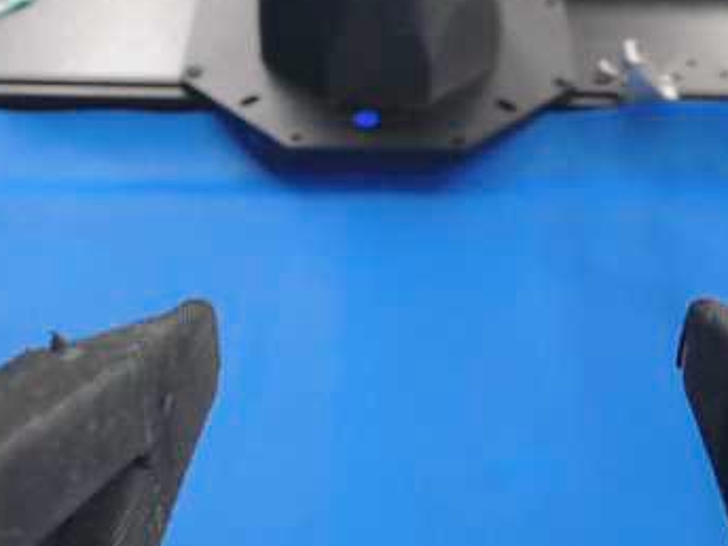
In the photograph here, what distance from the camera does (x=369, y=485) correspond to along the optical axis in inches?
20.55

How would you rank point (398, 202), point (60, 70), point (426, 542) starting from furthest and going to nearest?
point (60, 70)
point (398, 202)
point (426, 542)

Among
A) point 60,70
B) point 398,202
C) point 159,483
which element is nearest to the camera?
point 159,483

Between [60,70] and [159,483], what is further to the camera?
[60,70]

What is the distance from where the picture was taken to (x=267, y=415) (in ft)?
1.799

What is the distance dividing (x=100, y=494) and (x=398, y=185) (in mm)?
512

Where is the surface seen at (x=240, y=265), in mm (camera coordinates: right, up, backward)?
(-56, 3, -613)

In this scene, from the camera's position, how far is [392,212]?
639 mm

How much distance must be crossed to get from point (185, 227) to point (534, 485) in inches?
8.37

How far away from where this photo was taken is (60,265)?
61.4 centimetres

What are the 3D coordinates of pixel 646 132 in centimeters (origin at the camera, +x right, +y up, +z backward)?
(14.1, 7.0, -66.8)

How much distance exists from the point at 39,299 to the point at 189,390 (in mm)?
457

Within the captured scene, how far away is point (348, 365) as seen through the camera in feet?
1.866

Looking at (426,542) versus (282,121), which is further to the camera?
(282,121)

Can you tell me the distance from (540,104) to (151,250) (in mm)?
204

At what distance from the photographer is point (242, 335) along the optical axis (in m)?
0.582

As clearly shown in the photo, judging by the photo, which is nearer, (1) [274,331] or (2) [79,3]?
(1) [274,331]

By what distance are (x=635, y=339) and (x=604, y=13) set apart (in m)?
0.267

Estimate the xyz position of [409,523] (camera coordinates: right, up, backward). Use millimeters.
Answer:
(17, -95, -509)

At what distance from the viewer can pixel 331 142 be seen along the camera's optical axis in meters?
0.643

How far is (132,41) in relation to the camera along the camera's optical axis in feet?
2.476

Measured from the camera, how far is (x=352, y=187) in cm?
65.0

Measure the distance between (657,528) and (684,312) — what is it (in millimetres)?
121
